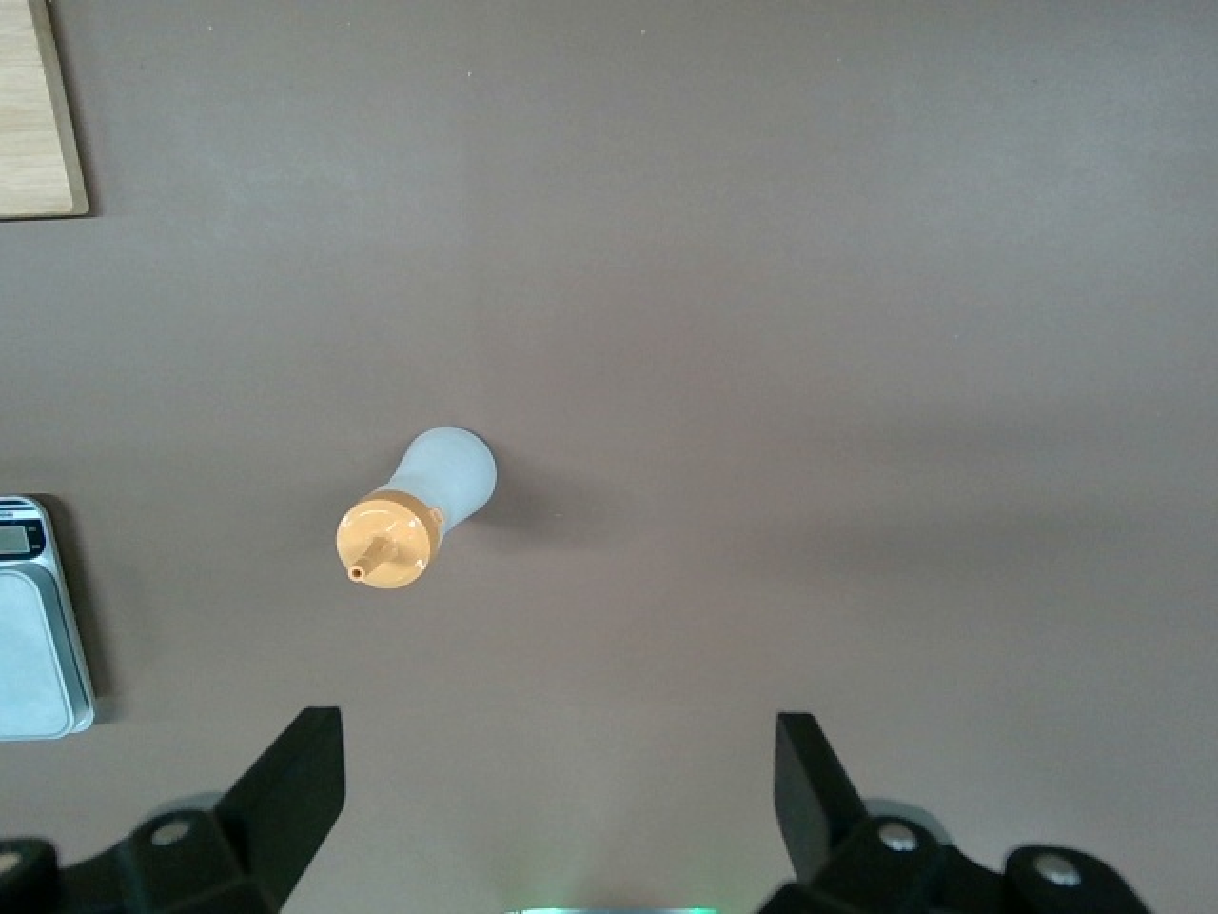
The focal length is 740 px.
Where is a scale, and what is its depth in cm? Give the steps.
Position in the image: (44, 675)
Opposite edges: (47, 516), (47, 737)
Apparent size = 737 − 516 = 221 px
Actual size ≈ 18.1 cm
Depth = focal length × actual size / apparent size = 740 × 18.1 / 221 = 60.6 cm
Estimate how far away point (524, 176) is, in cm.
50.6
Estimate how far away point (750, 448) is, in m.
0.549
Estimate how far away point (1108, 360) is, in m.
0.527
